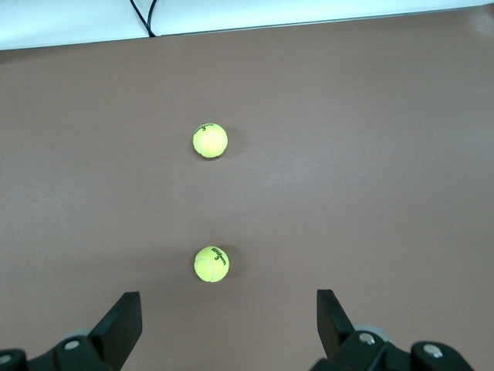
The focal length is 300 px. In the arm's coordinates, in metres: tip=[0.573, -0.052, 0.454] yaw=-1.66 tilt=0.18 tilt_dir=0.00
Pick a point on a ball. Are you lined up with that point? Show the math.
Ball: pixel (211, 264)
Going straight down, the gripper lands at: (245, 228)
Error right in the image: about -0.063 m
Error up in the image: about -0.062 m
Image right, in the arm's axes = (cos(yaw), sin(yaw)) = (cos(-1.66), sin(-1.66)) = (-0.089, -0.996)
Image up, in the arm's axes = (-sin(yaw), cos(yaw)) = (0.996, -0.089)
Move = error right * image right + error up * image up = -0.063 * (-0.089, -0.996) + (-0.062) * (0.996, -0.089) = (-0.056, 0.068) m
Goal = tip + move = (0.573, -0.052) + (-0.056, 0.068) = (0.517, 0.016) m
Distance to move = sqrt((-0.056)^2 + 0.068^2) = 0.088 m
Lined up (within 0.02 m)? 0.088 >= 0.02, so no
